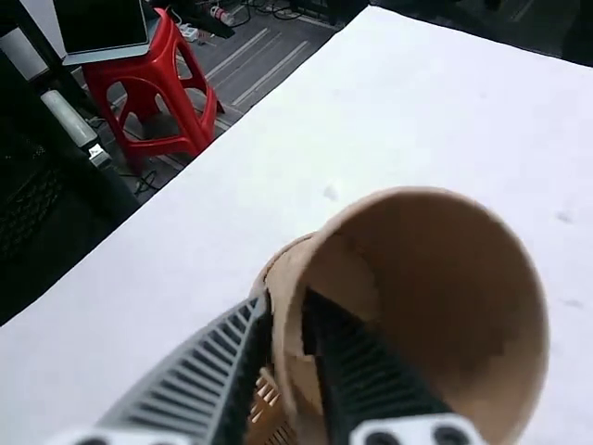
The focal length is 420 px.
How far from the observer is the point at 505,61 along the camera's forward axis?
0.487 m

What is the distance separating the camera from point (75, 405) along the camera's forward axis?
346 mm

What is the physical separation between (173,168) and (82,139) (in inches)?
28.94

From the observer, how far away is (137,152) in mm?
1336

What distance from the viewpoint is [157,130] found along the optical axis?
1.451 m

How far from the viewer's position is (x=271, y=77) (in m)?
1.589

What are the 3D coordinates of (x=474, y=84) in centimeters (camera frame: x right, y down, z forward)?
(20.1, -15.6, 47.3)

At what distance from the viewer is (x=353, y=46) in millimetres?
550

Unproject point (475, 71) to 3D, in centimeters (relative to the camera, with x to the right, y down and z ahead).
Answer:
(20.7, -17.5, 48.5)

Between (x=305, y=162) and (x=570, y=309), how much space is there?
0.893ft

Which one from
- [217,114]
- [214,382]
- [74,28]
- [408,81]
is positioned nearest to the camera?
[214,382]

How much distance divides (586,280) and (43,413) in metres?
0.454

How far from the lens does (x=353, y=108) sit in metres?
0.485

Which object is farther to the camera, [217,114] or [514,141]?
[217,114]

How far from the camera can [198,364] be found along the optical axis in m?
0.096

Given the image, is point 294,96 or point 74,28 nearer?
point 294,96

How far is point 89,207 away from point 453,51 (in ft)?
1.959
